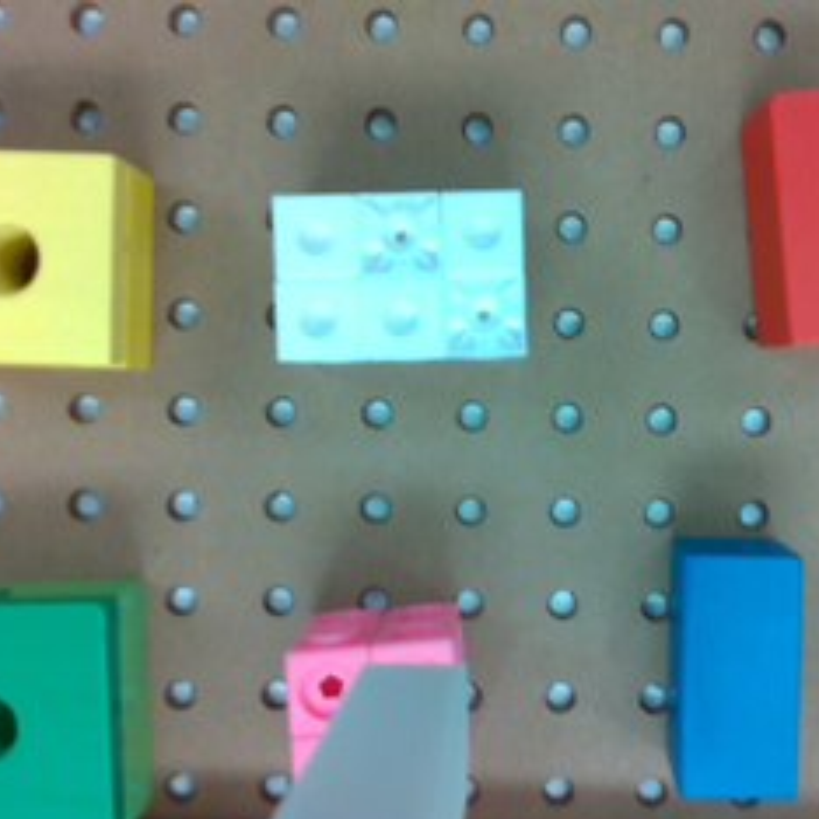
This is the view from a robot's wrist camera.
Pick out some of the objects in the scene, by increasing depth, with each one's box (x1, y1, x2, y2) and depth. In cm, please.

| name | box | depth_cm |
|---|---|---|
| pink block | [287, 609, 382, 735] | 24.2 |
| pink block | [371, 602, 466, 665] | 25.0 |
| blue block | [668, 539, 802, 798] | 25.3 |

